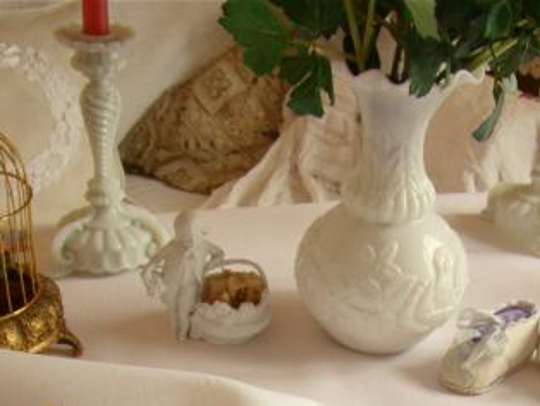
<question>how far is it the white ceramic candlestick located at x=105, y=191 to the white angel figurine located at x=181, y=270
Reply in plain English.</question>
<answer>It's about 0.14 meters.</answer>
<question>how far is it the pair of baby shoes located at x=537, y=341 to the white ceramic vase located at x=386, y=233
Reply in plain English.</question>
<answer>It's about 0.13 meters.</answer>
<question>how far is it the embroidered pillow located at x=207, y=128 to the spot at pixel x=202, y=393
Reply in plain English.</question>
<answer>It's about 0.78 meters.</answer>
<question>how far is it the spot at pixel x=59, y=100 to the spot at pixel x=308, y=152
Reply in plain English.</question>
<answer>It's about 0.26 meters.</answer>
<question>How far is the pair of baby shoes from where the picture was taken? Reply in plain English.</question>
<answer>I'd say 1.16 meters.</answer>
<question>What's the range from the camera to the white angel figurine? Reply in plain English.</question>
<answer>It's about 1.17 meters away.</answer>
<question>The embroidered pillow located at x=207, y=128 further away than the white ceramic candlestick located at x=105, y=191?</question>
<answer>yes</answer>
